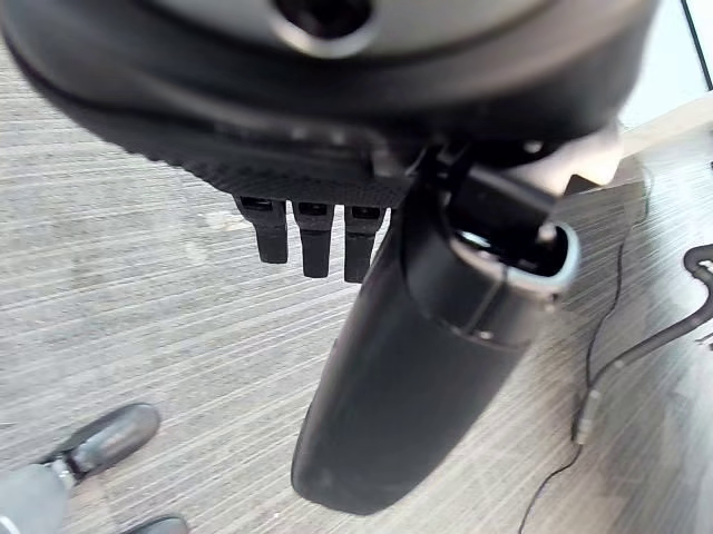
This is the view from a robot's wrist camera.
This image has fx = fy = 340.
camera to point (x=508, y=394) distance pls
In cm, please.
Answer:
The z-distance from the camera to point (x=508, y=394) is 90.8 cm.
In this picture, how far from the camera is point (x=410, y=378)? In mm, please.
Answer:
Point (x=410, y=378) appears at a camera distance of 62 mm.
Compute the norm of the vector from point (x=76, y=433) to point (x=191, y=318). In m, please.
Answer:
The Euclidean distance from point (x=76, y=433) to point (x=191, y=318) measures 0.209 m.
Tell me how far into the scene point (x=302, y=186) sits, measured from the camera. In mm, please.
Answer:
Point (x=302, y=186) lies at roughly 85 mm from the camera.
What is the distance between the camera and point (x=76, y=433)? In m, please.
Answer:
Point (x=76, y=433) sits 0.463 m from the camera.
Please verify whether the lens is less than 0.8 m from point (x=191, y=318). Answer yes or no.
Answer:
yes
